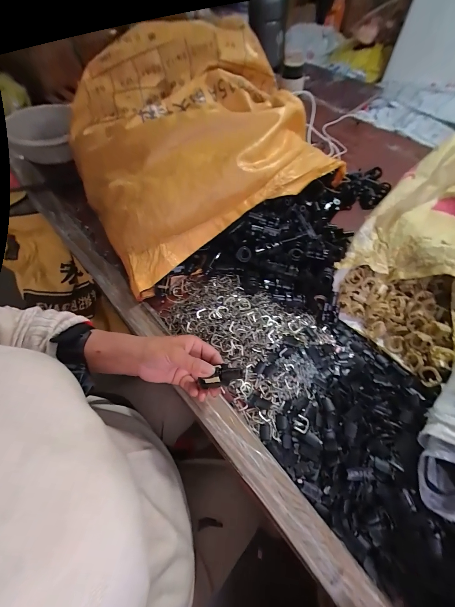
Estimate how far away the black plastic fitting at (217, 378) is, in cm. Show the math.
Edges: (201, 388), (239, 367)
Actual size ≈ 5.2 cm
Size in pixels = √((239 − 201)² + (388 − 367)²) = 43 px
Focal length ≈ 260 px
Distance from the camera = focal length × actual size / size in pixels = 260 × 5.2 / 43 = 31.4 cm
